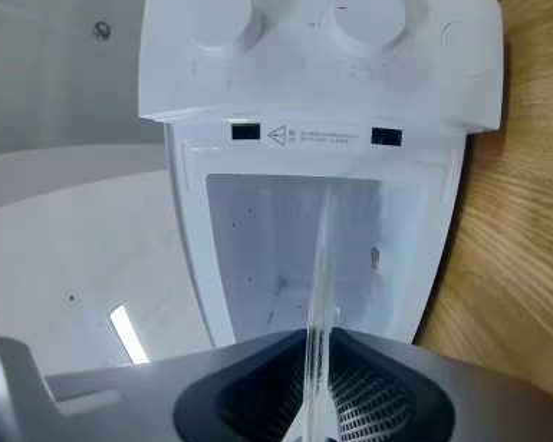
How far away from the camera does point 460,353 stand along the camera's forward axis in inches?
4.99

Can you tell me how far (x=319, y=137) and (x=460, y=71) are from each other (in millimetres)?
99

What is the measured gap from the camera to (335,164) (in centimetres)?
14.9

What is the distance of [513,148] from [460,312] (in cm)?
14.2

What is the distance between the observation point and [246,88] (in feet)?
0.38

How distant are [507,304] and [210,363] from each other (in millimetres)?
175

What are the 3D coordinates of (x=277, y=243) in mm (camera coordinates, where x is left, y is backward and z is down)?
(-2, -454, 46)

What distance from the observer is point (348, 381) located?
0.08m

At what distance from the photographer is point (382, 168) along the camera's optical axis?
142 millimetres

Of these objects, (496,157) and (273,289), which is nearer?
(496,157)

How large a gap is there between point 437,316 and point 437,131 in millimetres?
183

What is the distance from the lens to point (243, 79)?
0.371 feet

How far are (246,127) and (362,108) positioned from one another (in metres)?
0.08

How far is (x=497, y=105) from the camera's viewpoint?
0.259 feet

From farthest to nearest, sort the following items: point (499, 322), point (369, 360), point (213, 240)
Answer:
point (213, 240)
point (499, 322)
point (369, 360)

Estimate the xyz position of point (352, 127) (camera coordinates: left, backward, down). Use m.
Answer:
(-0.050, -0.137, -0.066)

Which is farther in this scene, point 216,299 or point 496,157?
point 216,299

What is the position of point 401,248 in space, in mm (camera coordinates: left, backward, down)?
(-123, -191, 28)

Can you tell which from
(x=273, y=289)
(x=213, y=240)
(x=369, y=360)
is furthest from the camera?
(x=273, y=289)

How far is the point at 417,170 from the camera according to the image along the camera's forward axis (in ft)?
0.44

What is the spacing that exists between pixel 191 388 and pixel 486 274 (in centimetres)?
18.9

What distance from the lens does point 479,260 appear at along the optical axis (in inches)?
4.78

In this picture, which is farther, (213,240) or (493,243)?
(213,240)
